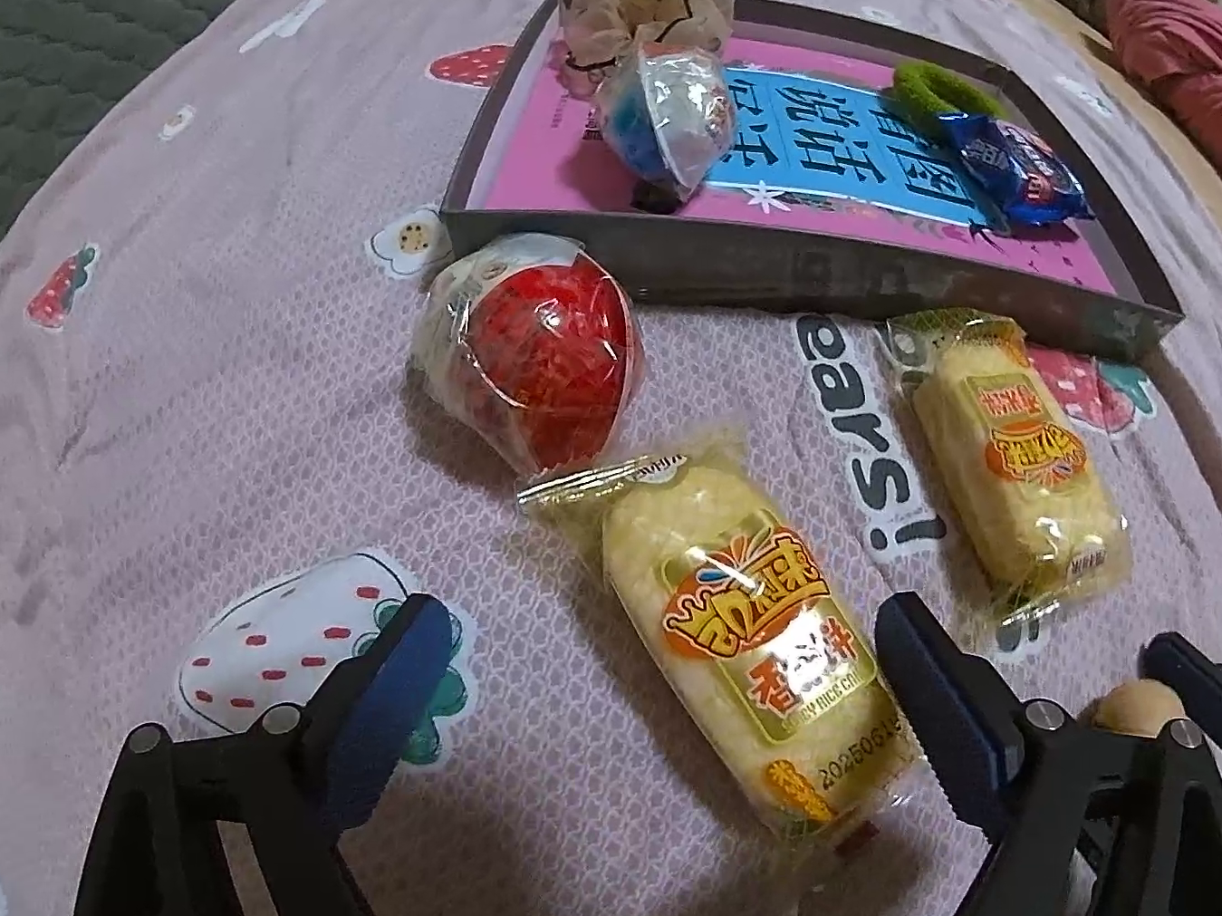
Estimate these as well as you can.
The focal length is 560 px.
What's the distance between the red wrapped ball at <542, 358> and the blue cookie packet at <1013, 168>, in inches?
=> 9.1 inches
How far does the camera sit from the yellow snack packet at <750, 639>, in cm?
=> 9.7 centimetres
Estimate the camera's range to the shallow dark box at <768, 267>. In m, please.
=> 0.163 metres
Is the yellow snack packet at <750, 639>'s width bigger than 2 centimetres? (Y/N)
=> Y
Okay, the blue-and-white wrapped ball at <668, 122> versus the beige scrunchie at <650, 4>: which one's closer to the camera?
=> the blue-and-white wrapped ball
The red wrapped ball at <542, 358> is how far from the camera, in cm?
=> 11.2 centimetres
